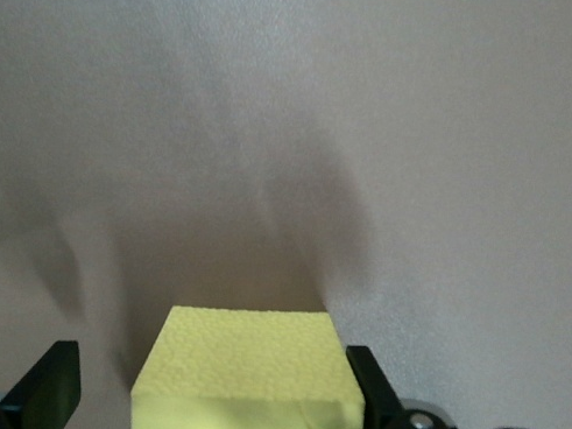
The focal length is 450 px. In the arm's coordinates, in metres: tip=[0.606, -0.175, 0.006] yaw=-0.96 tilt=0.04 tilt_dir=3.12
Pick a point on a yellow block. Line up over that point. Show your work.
Yellow block: pixel (252, 391)
Where the gripper would land: (213, 368)
Gap right in the image ~ 0.015 m
Gap up in the image ~ 0.016 m, after correcting for the viewing angle (in raw pixels, the point is below the landing spot)
Image right, in the arm's axes = (cos(yaw), sin(yaw)) = (cos(-0.96), sin(-0.96)) = (0.574, -0.819)
Image up, in the arm's axes = (-sin(yaw), cos(yaw)) = (0.819, 0.574)
Move = gap right * image right + gap up * image up = 0.015 * (0.574, -0.819) + 0.016 * (0.819, 0.574) = (0.022, -0.003) m
Target = tip + move = (0.606, -0.175) + (0.022, -0.003) = (0.628, -0.178) m
Distance to move = sqrt(0.022**2 + (-0.003)**2) = 0.022 m
Lined up before the move (within 0.02 m)? 0.022 >= 0.02, so no
